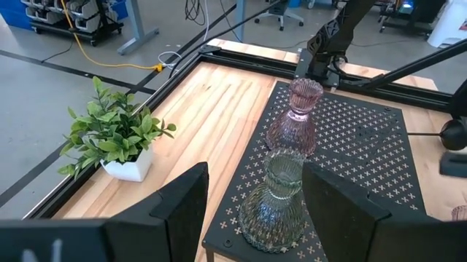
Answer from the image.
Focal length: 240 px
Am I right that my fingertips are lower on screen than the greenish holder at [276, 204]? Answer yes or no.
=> No.
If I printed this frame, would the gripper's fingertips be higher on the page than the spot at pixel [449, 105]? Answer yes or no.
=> No.
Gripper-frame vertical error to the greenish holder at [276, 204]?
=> Down 0.079 meters.
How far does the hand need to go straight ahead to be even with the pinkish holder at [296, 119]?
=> Roughly 0.193 meters.
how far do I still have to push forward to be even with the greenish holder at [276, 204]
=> Roughly 0.084 meters.
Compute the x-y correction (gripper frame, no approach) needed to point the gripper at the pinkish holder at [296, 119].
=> Right 0.067 meters; down 0.031 meters.
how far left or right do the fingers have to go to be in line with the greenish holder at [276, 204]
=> Right 0.027 meters.
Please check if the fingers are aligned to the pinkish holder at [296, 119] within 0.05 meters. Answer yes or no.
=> No.
